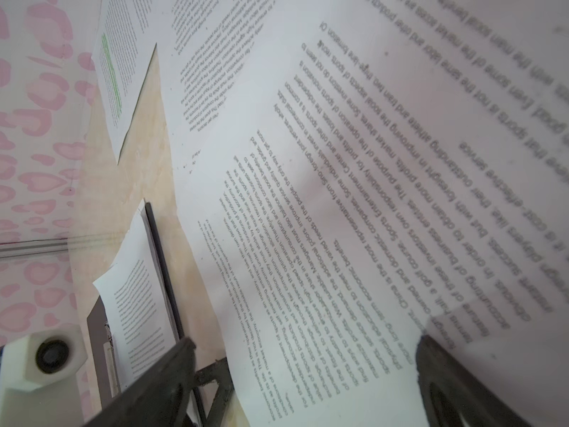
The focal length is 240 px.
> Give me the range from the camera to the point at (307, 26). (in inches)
4.8 inches.
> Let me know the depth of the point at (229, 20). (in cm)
16.8 centimetres.
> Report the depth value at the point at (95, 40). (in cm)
41.1 centimetres.
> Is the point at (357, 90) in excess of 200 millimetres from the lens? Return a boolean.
False
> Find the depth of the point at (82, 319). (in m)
0.663 metres.
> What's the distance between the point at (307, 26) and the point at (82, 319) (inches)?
32.8 inches.
